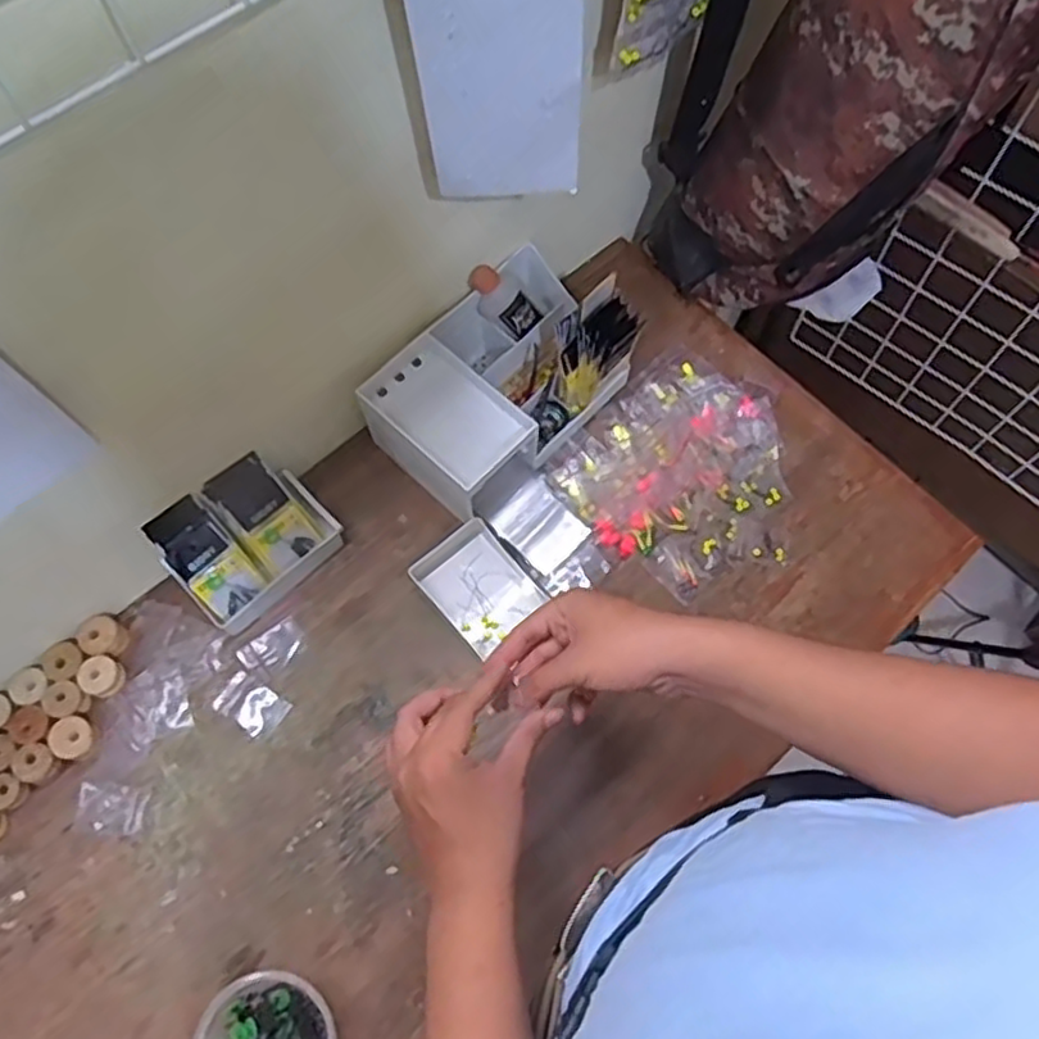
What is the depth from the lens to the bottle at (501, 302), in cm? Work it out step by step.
Edges: (470, 273), (533, 328)
Actual size across the line of sight ≈ 8.1 cm
Size in the image = sqrt((533 - 470)^2 + (328 - 273)^2) = 84 px
Focal length ≈ 820 px
Depth = focal length * actual size / size in the image = 820 * 8.1 / 84 = 79.1 cm
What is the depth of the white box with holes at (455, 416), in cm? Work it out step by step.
Edges: (378, 370), (495, 472)
Actual size across the line of sight ≈ 14.5 cm
Size in the image = sqrt((495 - 378)^2 + (472 - 370)^2) = 155 px
Depth = focal length * actual size / size in the image = 820 * 14.5 / 155 = 76.7 cm
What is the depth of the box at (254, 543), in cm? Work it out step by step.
Edges: (182, 588), (303, 484)
Actual size across the line of sight ≈ 14.4 cm
Size in the image = sqrt((303 - 182)^2 + (588 - 484)^2) = 160 px
Depth = focal length * actual size / size in the image = 820 * 14.4 / 160 = 73.8 cm
